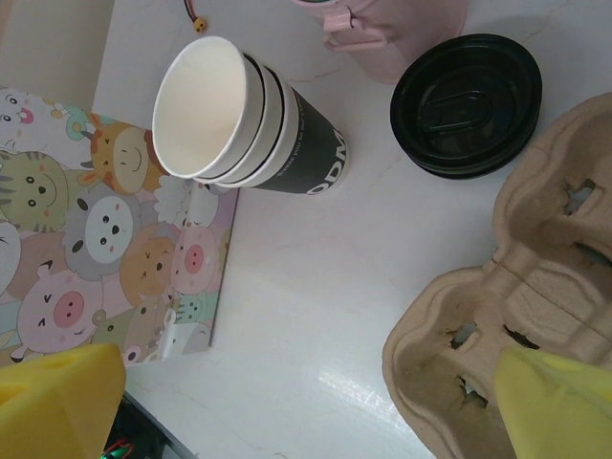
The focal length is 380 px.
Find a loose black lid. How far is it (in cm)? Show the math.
Location: (467, 105)
Endpoints: (446, 41), (489, 172)
Apparent span = √((489 - 446)² + (172 - 41)²) = 138 px
Physical span ≈ 9.2 cm
Distance = focal length · physical span / apparent span = 380 · 9.2 / 138 = 25.3 cm
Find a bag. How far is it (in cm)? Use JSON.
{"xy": [105, 258], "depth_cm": 28.8}
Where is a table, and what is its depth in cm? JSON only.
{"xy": [316, 287], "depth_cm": 33.7}
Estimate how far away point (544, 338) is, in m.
0.189
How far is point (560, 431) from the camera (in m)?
0.071
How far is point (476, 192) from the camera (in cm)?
26.6
